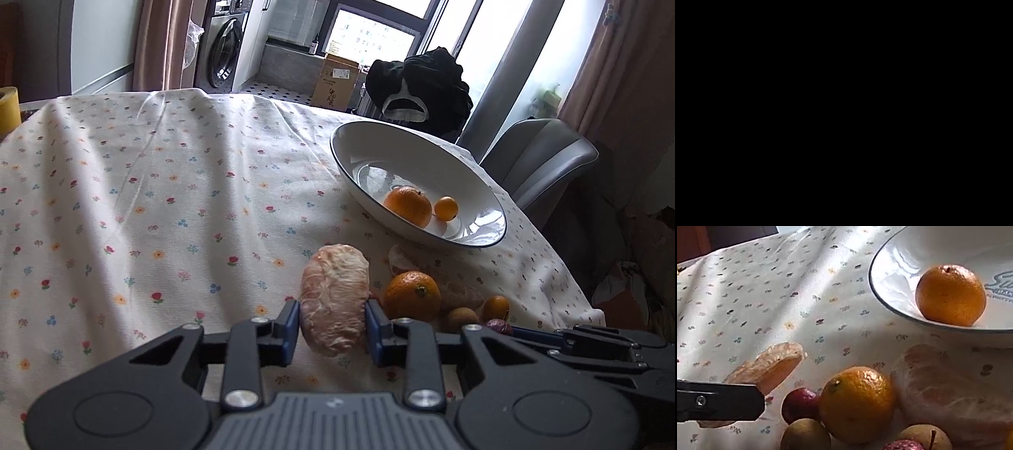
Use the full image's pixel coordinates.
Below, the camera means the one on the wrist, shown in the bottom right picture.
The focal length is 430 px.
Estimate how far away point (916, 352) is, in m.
0.25
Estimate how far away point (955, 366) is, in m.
0.25
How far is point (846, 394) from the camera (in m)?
0.21
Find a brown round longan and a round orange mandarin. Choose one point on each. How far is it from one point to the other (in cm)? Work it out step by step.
Brown round longan: at (807, 445), depth ≈ 20.4 cm
Round orange mandarin: at (856, 405), depth ≈ 20.4 cm
Gap across the image ≈ 3.2 cm
Depth gap = 20.4 - 20.4 = 0.0 cm
Distance = sqrt(gap across the image^2 + depth gap^2) = sqrt(3.2^2 + 0.0^2) = 3.2 cm
